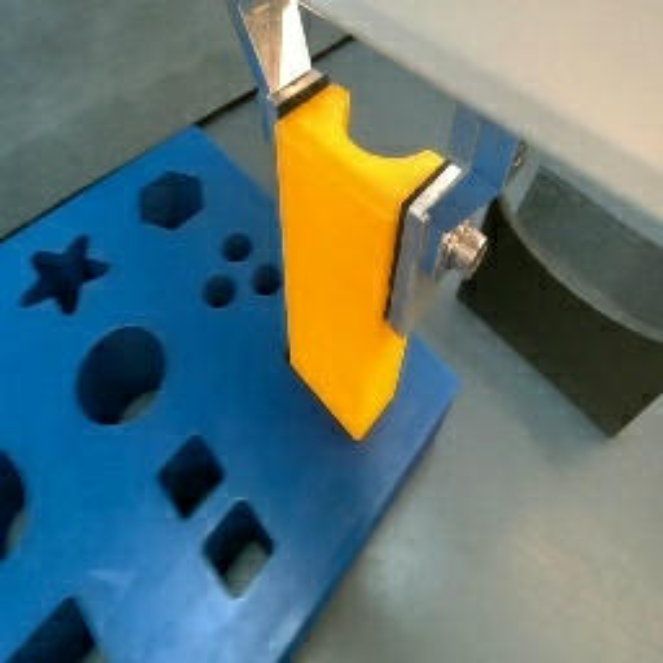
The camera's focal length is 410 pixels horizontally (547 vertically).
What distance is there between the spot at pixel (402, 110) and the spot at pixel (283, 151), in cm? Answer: 31.0
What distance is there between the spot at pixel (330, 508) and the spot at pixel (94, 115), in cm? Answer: 30.2
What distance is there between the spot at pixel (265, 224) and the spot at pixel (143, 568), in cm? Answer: 15.2
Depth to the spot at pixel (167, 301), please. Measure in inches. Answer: 8.5
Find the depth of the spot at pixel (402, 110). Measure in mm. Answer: 396
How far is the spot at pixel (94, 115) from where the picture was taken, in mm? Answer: 320
